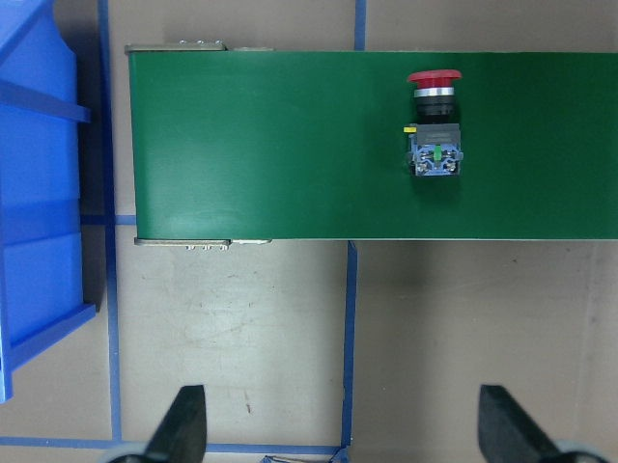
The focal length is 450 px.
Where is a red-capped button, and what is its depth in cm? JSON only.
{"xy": [440, 77], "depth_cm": 34.4}
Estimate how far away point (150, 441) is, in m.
0.11
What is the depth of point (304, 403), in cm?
46.4
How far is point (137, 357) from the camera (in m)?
0.46
